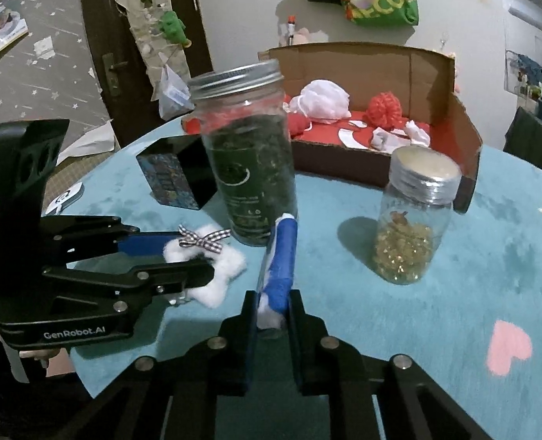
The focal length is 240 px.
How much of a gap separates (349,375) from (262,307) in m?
0.06

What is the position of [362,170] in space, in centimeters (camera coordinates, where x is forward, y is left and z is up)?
(21.2, -8.6, 4.8)

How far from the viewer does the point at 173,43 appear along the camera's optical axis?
41.14 inches

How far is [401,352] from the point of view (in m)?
0.10

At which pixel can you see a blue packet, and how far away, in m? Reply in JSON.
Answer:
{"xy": [280, 255], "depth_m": 0.134}

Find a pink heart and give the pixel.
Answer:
(509, 347)

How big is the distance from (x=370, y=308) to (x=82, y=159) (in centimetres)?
122.8

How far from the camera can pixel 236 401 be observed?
9.8cm

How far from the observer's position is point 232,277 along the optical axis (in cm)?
16.0

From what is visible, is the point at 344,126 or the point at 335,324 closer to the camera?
the point at 335,324

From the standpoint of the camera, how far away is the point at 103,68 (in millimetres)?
802

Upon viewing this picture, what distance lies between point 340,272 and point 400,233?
51mm

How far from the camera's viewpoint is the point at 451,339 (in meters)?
0.10

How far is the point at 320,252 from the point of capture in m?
0.17

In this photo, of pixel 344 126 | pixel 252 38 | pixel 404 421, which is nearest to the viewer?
pixel 404 421

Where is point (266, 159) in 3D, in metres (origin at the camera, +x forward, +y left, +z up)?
(0.141, 0.002, 0.036)

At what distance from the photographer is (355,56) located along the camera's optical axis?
340mm

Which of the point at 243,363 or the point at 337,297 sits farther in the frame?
the point at 337,297

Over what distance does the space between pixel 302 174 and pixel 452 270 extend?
0.18 metres
